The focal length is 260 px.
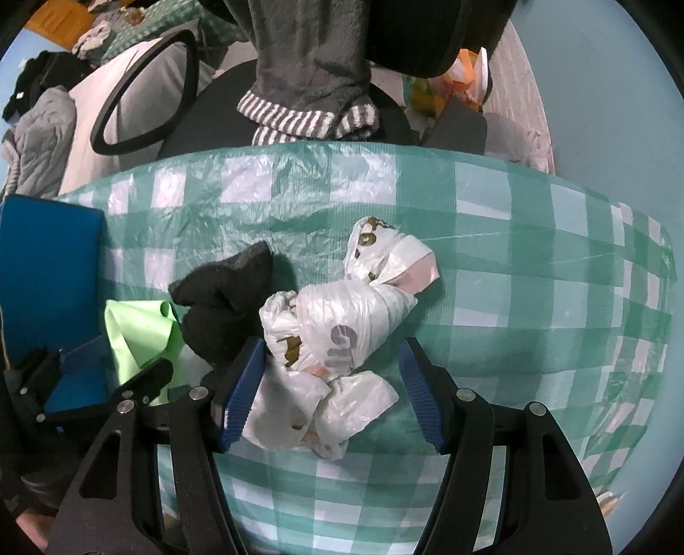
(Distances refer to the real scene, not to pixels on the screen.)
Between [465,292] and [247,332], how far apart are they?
0.116 m

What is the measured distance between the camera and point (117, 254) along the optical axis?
172 millimetres

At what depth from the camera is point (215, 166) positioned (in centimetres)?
15.2

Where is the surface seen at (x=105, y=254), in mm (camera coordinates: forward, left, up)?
(176, 206, 19)

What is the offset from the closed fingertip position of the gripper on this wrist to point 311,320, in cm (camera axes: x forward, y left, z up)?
(-2.8, 0.9, 1.9)

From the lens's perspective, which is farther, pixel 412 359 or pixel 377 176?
pixel 377 176

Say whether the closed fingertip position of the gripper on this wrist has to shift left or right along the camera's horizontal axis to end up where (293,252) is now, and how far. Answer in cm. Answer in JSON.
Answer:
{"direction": "left", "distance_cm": 2.2}

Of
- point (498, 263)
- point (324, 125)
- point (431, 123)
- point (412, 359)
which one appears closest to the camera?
point (412, 359)

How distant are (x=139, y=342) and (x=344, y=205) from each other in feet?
0.537

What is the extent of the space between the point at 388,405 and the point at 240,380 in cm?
6.9

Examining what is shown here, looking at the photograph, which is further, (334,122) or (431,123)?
(431,123)

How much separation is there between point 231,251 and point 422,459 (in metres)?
0.181

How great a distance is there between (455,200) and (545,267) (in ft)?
0.235

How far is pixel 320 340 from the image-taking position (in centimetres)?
10.1

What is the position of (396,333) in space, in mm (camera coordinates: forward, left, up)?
(136, -35, -31)

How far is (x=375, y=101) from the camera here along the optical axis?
1.098 ft

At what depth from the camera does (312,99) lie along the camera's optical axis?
0.347 m

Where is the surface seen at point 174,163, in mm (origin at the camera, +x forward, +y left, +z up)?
(159, 116, 84)

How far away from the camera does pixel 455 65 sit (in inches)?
17.15

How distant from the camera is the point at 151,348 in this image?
14.4 cm

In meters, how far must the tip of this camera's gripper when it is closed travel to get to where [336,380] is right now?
0.021

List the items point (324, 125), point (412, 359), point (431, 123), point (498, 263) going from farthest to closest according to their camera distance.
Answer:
1. point (431, 123)
2. point (324, 125)
3. point (498, 263)
4. point (412, 359)

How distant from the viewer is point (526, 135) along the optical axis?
37.1cm

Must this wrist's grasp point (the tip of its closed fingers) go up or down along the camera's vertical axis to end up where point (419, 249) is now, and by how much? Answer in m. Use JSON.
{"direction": "up", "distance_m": 0.049}

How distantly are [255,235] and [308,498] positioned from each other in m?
0.195

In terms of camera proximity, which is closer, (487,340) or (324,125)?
(487,340)

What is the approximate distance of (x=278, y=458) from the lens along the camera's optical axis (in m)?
0.150
